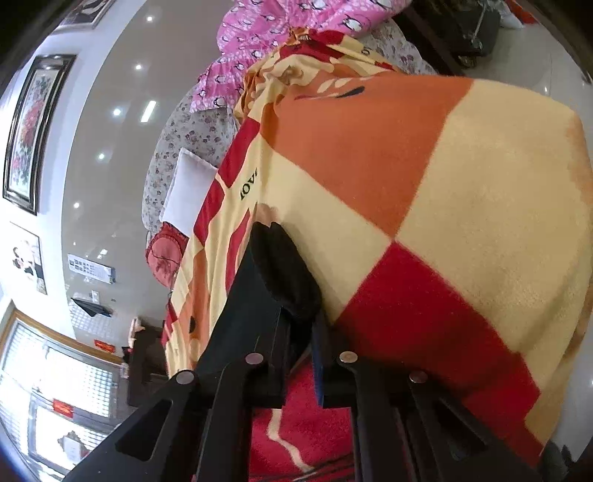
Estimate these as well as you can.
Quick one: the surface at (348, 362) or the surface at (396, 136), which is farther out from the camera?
The more distant is the surface at (396, 136).
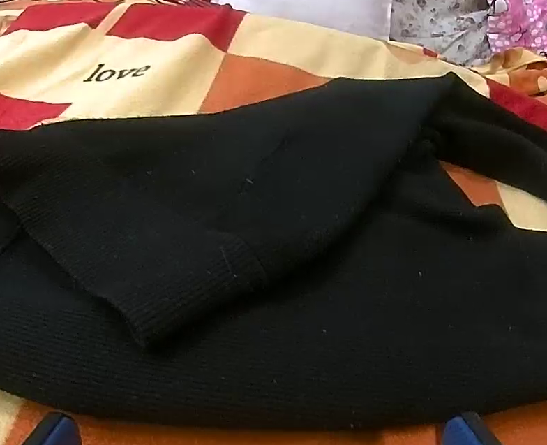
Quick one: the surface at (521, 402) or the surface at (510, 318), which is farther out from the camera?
The more distant is the surface at (510, 318).
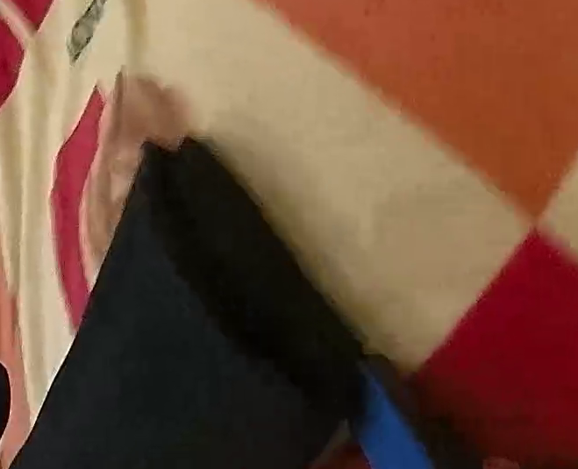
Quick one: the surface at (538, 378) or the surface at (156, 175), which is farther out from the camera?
The more distant is the surface at (156, 175).
